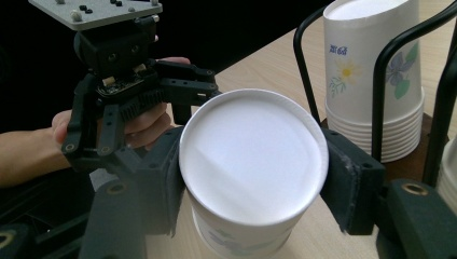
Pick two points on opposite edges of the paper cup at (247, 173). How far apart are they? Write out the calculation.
Actual span ≈ 4.7 cm
Edge pixels: (182, 173), (326, 173)
Span in the image = 326 - 182 = 144 px
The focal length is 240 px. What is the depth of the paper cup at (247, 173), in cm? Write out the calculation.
Depth = focal length * actual span / span in the image = 240 * 4.7 / 144 = 7.8 cm
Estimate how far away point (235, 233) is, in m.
0.077
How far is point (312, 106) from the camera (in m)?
0.220
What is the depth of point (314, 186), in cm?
7.6
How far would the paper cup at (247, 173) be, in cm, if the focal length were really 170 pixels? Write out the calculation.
Depth = focal length * actual span / span in the image = 170 * 4.7 / 144 = 5.5 cm
